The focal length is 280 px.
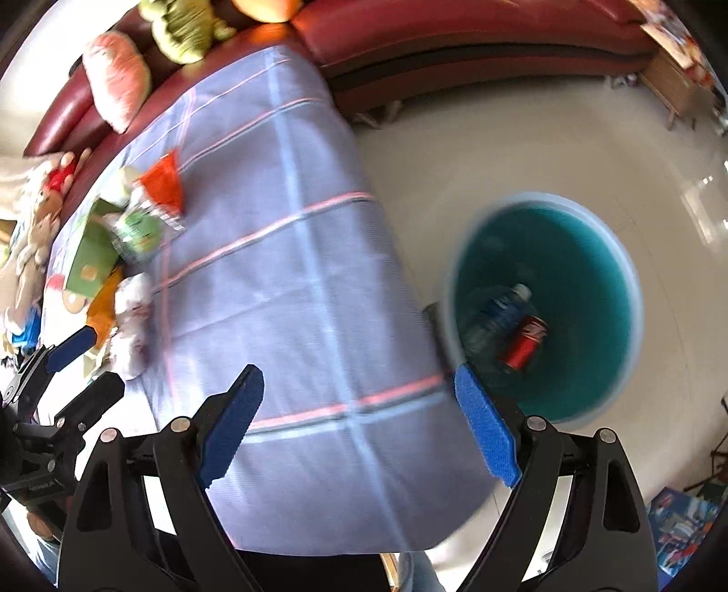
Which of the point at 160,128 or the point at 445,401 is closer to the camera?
the point at 445,401

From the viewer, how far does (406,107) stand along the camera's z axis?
0.825 meters

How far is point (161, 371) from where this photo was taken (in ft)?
0.690

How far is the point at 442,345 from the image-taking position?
0.728 ft

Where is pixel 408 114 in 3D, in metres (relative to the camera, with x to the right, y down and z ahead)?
(0.171, -0.619, 0.815)

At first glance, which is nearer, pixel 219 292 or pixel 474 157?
pixel 219 292

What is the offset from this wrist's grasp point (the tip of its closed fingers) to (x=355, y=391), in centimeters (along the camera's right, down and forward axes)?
(-0.4, 2.4, 4.1)

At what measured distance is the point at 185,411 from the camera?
0.194 m

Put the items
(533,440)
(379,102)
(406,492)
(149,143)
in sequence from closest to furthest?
(533,440)
(406,492)
(149,143)
(379,102)

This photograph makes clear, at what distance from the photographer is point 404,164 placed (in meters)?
0.773

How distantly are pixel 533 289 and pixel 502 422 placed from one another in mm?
364

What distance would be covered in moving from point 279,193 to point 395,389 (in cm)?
18.1

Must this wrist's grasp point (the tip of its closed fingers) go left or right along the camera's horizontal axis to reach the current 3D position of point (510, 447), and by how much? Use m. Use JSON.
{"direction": "right", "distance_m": 0.041}

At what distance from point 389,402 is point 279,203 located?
17.7cm

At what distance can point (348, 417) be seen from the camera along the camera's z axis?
0.546ft

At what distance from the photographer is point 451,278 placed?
23.1 cm

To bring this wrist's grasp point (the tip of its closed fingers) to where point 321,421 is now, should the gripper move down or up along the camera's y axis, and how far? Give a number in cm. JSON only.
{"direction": "down", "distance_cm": 4.6}

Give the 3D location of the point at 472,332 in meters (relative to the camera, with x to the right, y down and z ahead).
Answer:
(0.164, 0.055, 0.381)

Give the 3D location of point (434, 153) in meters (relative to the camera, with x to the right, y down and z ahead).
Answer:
(0.231, -0.431, 0.760)

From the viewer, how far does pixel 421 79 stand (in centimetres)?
63.6

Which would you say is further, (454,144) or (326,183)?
(454,144)

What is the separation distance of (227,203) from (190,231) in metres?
0.051

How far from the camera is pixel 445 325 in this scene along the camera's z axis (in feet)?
0.733

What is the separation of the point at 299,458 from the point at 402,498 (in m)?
0.075

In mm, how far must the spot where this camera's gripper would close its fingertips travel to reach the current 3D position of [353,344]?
49

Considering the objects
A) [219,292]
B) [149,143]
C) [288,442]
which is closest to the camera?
[288,442]

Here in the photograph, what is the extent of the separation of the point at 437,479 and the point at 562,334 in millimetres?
313
